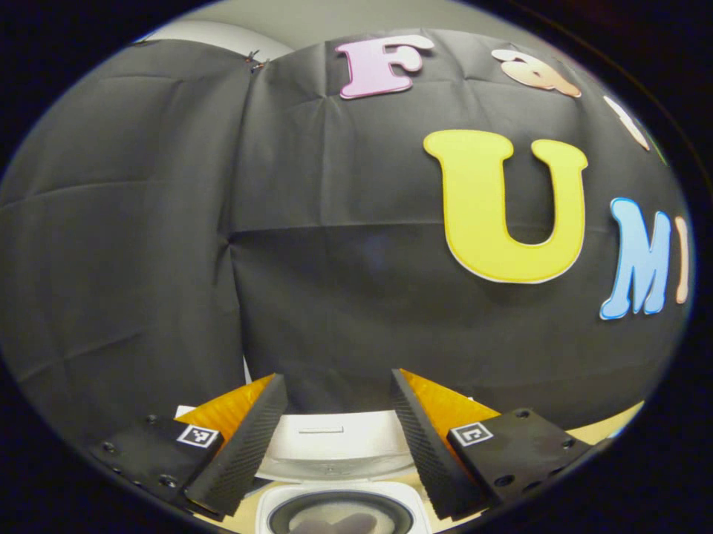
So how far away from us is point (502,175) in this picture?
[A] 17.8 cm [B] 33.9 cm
[B] 33.9 cm

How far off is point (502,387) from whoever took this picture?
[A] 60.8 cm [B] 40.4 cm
[B] 40.4 cm

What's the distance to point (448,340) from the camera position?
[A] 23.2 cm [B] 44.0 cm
[B] 44.0 cm

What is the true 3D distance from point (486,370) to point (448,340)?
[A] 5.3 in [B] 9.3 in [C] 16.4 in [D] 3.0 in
[A] 5.3 in

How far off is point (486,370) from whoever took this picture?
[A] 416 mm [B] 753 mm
[A] 416 mm

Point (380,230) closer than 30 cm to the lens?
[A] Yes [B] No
[B] No

